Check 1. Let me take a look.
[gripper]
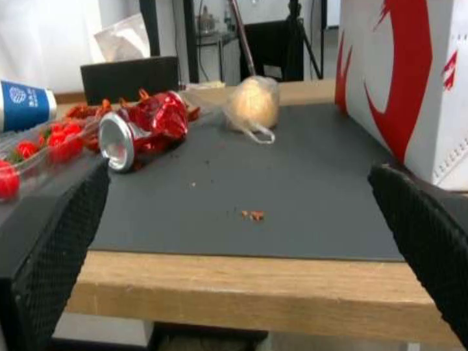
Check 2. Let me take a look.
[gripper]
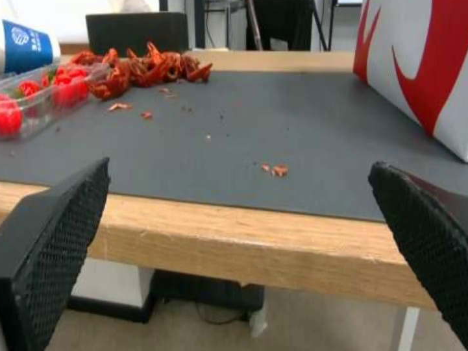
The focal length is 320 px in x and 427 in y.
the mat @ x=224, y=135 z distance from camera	12.5 in
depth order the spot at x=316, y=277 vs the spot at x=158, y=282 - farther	The spot at x=158, y=282
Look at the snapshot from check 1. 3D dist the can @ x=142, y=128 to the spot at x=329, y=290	10.8 in
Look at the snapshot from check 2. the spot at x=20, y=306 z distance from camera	2.6 in
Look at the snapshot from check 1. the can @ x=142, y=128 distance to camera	15.2 in
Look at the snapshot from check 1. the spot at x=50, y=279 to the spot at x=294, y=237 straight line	7.3 in
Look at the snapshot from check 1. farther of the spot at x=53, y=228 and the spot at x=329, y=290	The spot at x=329, y=290
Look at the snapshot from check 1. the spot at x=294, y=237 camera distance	9.4 in
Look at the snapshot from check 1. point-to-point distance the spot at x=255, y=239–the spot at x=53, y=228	6.9 in
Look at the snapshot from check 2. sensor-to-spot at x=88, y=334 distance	43.7 in
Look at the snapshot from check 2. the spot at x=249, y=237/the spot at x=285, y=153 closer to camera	The spot at x=249, y=237
